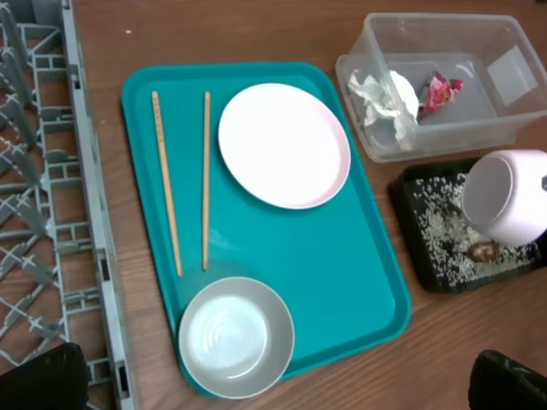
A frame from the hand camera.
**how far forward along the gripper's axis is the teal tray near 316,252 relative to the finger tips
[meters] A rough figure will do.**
0.38 m.

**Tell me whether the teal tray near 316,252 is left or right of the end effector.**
Right.

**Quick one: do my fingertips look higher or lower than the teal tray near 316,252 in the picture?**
Lower.

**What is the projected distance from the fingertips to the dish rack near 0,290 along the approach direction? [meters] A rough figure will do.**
0.25 m.

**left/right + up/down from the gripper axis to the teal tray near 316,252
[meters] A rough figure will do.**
0.05 m to the right / 0.19 m down.

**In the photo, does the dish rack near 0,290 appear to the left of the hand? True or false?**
True.

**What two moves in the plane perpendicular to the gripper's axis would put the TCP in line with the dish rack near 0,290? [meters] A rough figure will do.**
0.27 m to the left / 0.16 m down.

